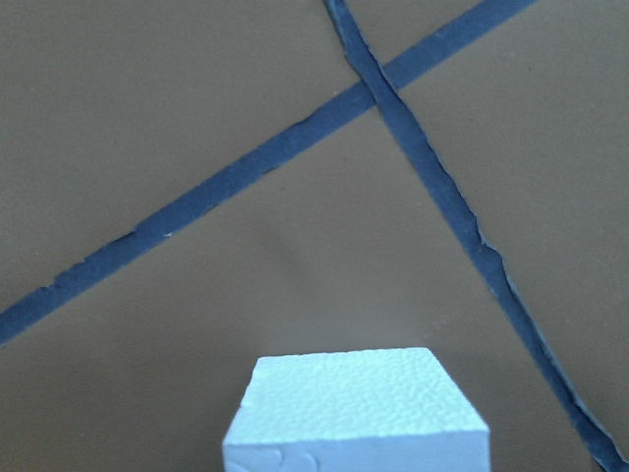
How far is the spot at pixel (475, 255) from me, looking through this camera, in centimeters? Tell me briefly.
15.8 centimeters or so.

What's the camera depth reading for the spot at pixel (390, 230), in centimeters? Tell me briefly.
It's about 15.8 centimeters away.

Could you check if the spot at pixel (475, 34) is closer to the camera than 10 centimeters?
no

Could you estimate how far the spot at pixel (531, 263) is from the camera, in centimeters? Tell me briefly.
Close to 15.8 centimeters.

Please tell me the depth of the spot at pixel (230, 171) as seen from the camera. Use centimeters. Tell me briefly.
The depth is 15.7 centimeters.

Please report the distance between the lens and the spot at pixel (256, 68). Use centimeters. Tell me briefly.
15.6 centimeters, roughly.

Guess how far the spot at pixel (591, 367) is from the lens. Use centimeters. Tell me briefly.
About 16.0 centimeters.

